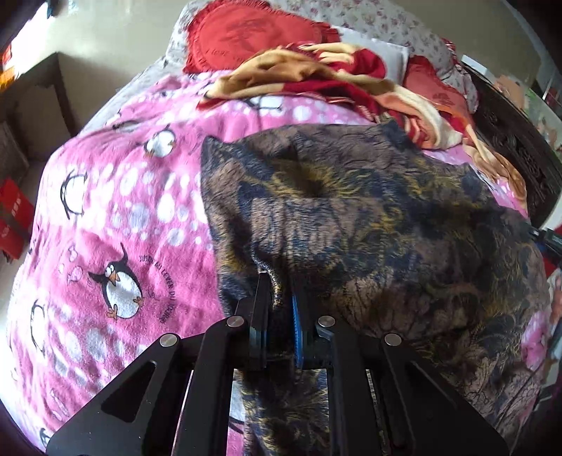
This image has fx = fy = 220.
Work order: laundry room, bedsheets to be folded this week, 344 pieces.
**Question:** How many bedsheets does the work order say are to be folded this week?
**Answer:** The work order says 344 pieces are to be folded.

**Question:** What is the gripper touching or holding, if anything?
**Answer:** The gripper is at the dark patterned fabric and seems to be pinching a fold of it.

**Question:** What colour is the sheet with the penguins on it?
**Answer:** The sheet with the penguins is pink.

**Question:** How far does pixel (352, 143) lie from the point of view of this shot? [meters]
**Answer:** 0.167

**Question:** What's the depth to pixel (338, 174)? [meters]
**Answer:** 0.151

**Question:** If I'm looking through this camera, how far away is the bed at (105, 217)? [meters]
**Answer:** 0.141

**Question:** Which sits in front relative to the camera, pixel (392, 307) or pixel (188, 273)?
**Answer:** pixel (392, 307)

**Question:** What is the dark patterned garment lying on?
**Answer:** The penguin-print sheet

